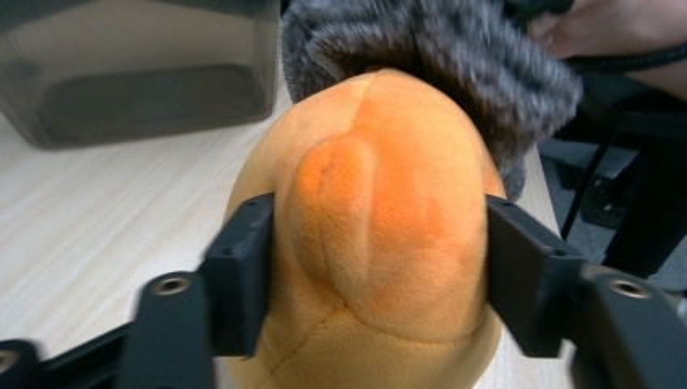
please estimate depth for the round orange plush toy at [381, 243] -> 7.4 cm.
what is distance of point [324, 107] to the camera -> 9.6 cm.
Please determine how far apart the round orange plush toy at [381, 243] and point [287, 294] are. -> 2.5 cm.
